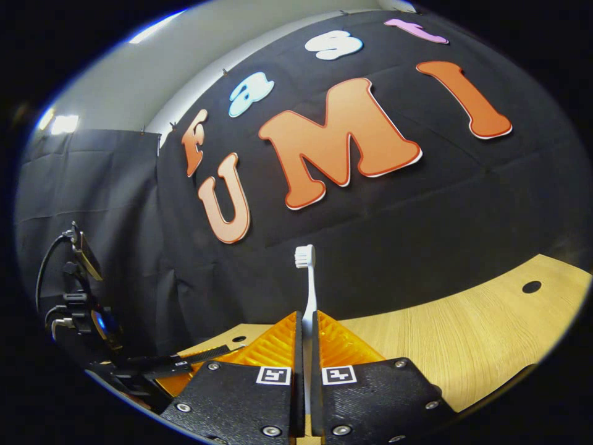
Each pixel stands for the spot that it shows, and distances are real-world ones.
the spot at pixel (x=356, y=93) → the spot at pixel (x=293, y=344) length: 23.0 inches.
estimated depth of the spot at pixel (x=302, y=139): 20.2 inches.
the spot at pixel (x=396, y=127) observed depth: 14.9 inches.
